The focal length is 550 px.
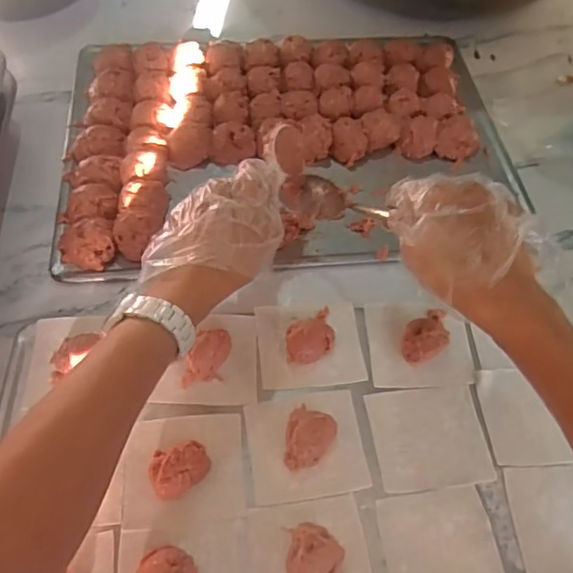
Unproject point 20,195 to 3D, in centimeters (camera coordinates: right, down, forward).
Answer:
(-25.6, -8.8, 52.6)

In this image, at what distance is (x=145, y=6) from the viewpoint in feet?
2.270

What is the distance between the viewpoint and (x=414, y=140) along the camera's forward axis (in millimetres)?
563

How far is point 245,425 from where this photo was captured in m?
0.412

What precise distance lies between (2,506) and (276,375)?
0.761 feet

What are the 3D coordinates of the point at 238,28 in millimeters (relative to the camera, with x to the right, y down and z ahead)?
(-59, -317, 671)

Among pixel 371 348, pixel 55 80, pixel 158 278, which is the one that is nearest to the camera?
pixel 158 278

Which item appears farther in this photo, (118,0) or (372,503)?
(118,0)

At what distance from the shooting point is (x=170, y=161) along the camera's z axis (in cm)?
54.8

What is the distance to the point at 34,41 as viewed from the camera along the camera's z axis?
647 mm

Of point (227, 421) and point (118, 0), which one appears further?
point (118, 0)

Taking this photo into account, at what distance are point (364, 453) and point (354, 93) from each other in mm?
380

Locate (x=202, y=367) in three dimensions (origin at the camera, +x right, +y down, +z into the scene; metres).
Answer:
(-0.064, 0.062, 0.421)

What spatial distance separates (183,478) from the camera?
1.218ft

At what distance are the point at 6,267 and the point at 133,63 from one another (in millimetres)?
264

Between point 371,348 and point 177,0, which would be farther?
point 177,0

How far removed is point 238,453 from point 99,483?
0.135 meters

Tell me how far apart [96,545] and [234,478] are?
0.326ft

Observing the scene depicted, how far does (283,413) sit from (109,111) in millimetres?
350

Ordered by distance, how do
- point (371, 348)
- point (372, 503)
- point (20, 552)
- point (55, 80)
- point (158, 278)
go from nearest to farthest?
1. point (20, 552)
2. point (158, 278)
3. point (372, 503)
4. point (371, 348)
5. point (55, 80)

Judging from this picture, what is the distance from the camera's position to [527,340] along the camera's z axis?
30.2 centimetres

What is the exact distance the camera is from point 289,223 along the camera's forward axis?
50.3 centimetres

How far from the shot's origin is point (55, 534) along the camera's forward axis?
249 mm
